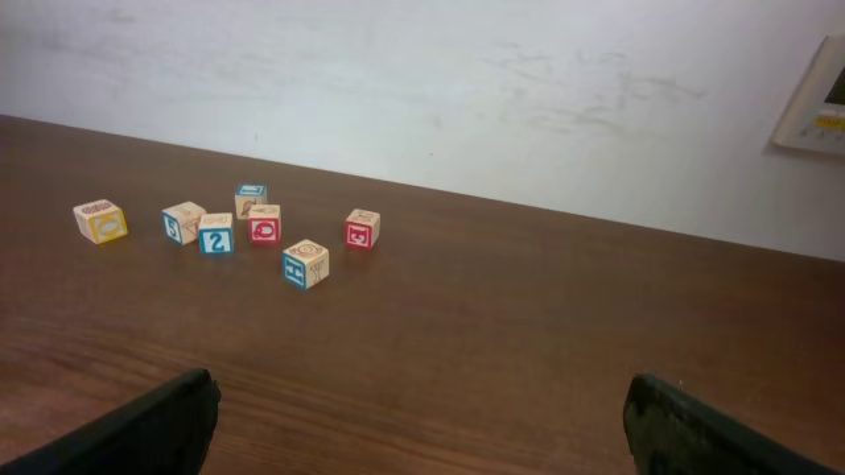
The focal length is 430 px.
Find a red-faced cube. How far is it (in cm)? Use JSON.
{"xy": [266, 213], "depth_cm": 44.9}
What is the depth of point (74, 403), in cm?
26.9
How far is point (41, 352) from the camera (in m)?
0.30
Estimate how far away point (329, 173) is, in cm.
64.0
